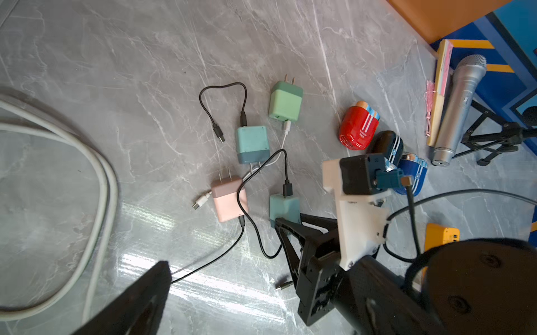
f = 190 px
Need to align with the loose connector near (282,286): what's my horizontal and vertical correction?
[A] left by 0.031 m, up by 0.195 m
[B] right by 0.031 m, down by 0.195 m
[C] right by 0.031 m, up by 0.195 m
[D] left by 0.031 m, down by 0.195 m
B

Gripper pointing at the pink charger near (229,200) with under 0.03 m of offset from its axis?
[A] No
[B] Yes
A

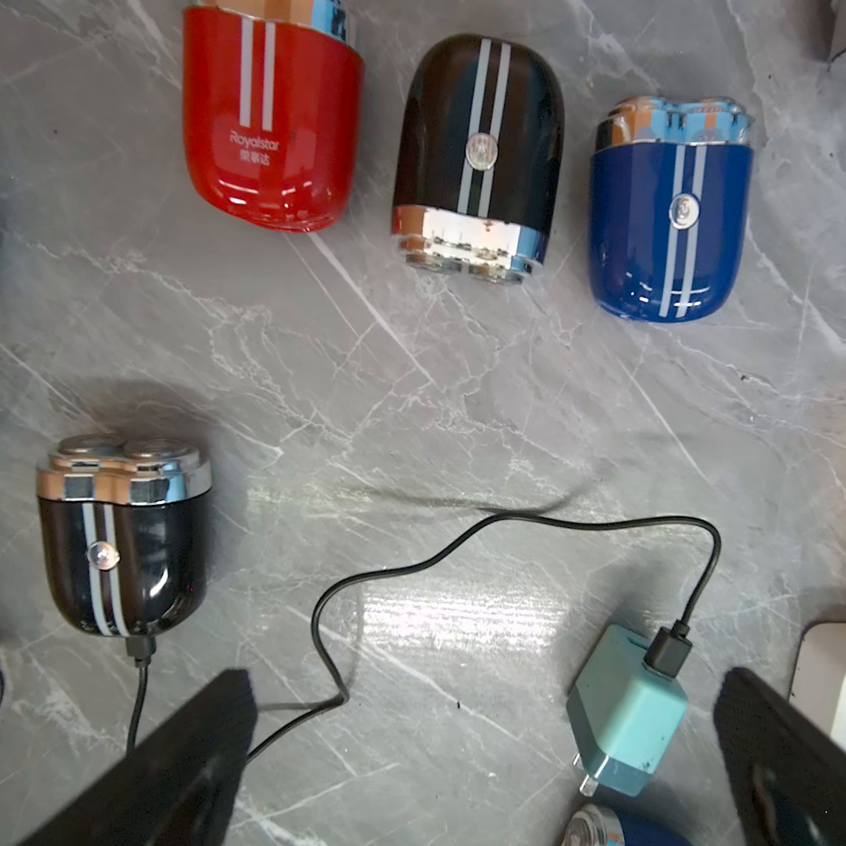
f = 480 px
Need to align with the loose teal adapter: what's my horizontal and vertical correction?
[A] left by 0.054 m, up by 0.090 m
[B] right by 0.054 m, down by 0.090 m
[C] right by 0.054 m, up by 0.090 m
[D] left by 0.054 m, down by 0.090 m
B

